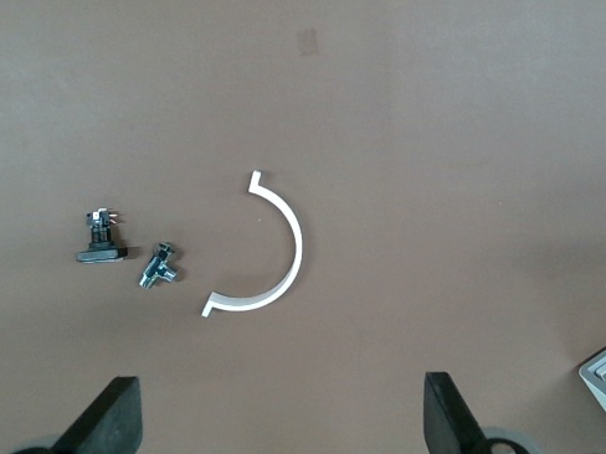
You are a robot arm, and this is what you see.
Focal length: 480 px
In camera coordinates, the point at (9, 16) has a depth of 55.6 cm.
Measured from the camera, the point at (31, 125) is 58.3 cm away.
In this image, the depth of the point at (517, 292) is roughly 63.2 cm.
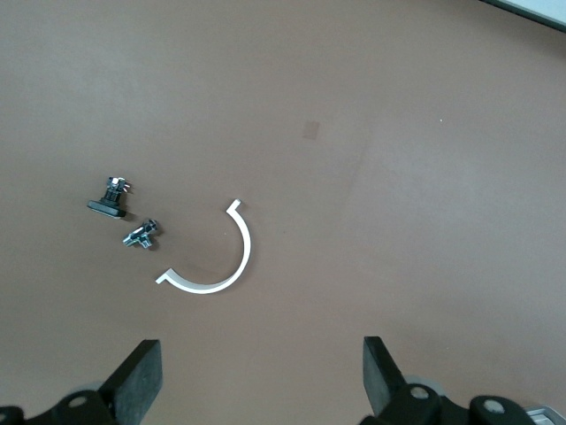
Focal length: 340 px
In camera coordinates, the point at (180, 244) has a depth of 58.7 cm.
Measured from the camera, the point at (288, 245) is 58.6 cm away.
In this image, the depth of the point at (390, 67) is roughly 55.0 cm.
